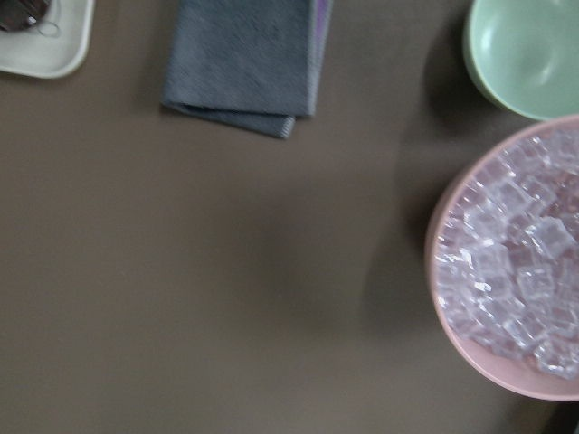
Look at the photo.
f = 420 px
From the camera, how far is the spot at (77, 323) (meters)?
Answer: ~0.387 m
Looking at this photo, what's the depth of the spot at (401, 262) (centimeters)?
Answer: ~37.7 cm
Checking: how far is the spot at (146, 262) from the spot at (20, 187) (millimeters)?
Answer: ~129 mm
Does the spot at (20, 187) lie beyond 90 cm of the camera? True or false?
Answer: false
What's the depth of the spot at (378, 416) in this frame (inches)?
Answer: ~15.5 in
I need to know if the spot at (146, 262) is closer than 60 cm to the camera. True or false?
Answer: true
